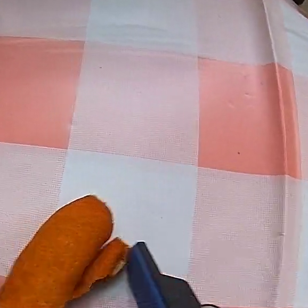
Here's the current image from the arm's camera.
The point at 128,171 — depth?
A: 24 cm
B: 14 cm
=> B
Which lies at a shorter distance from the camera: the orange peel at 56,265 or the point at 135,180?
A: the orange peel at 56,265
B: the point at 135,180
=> A
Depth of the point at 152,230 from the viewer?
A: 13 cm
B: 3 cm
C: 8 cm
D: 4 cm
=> A
